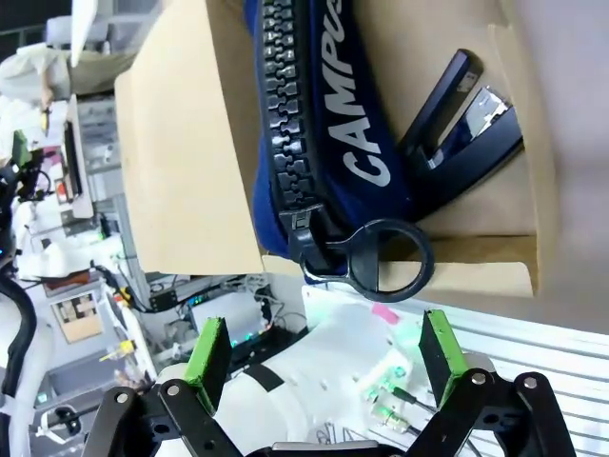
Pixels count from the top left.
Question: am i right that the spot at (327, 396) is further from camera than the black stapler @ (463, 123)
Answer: yes

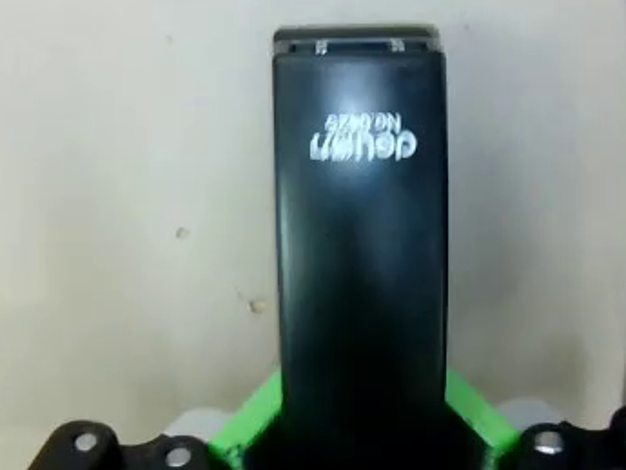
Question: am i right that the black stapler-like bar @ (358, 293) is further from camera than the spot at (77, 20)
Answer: no

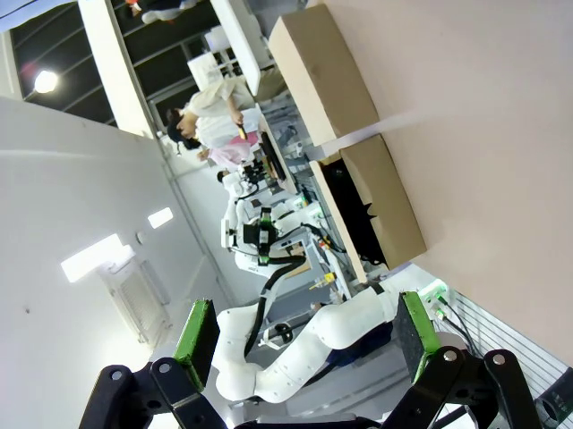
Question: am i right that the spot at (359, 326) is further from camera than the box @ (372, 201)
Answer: yes

